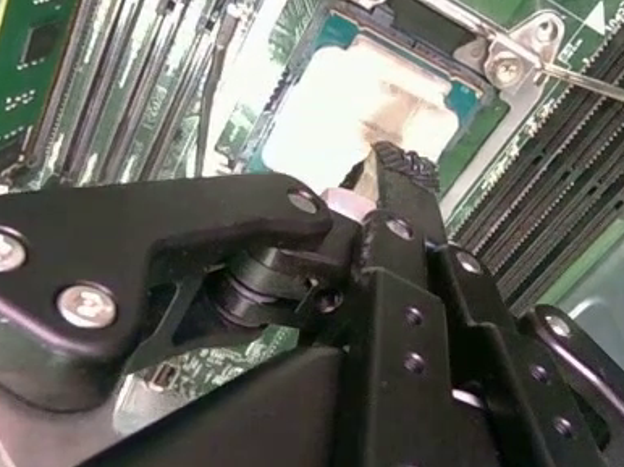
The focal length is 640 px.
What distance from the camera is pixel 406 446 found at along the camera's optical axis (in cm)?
6.8

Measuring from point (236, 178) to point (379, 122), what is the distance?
6.9 cm

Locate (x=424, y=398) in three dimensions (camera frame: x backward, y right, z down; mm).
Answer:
(-77, 14, 20)

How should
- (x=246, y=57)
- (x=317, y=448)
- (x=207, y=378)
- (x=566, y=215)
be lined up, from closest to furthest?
(x=317, y=448) < (x=246, y=57) < (x=566, y=215) < (x=207, y=378)

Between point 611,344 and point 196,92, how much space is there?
13.9cm

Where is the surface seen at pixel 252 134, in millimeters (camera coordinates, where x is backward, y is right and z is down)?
(-178, -16, -27)

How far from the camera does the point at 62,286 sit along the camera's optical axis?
2.76 inches

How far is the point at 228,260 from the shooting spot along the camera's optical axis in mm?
107

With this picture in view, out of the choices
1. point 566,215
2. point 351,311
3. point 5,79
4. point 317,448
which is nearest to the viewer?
point 317,448

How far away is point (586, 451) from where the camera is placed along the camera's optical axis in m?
0.081

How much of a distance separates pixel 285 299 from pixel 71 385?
0.048 meters

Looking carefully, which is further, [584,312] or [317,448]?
[584,312]

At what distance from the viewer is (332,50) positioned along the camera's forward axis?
158 millimetres

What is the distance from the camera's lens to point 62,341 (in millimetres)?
65

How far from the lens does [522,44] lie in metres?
0.160

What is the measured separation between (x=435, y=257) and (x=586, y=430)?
0.162 ft

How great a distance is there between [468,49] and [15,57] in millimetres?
107

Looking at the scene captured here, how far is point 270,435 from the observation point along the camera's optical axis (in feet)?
0.230

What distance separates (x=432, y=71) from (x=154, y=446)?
0.125m

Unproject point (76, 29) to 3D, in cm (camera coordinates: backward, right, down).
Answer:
(-16.2, -5.8, -5.1)

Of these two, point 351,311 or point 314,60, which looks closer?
point 351,311

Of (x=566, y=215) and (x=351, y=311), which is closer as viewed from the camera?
(x=351, y=311)

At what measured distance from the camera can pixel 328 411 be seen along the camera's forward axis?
7.7cm
